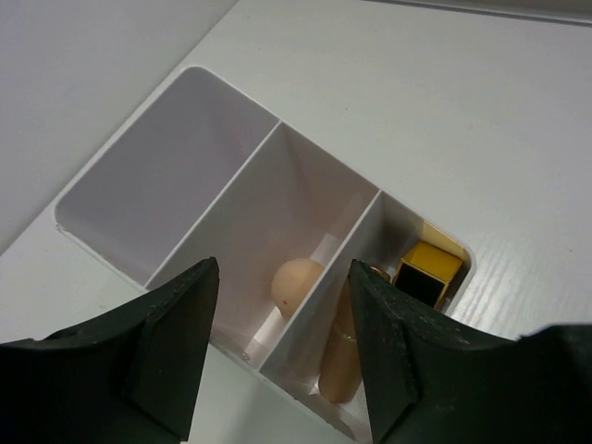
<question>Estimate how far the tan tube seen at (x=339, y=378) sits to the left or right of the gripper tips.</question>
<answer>1 inch right, roughly.</answer>
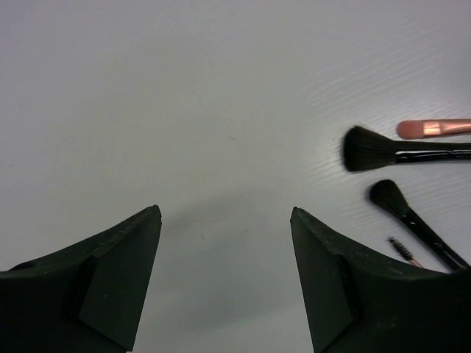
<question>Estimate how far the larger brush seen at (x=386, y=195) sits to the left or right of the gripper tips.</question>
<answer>5 inches right, roughly.</answer>
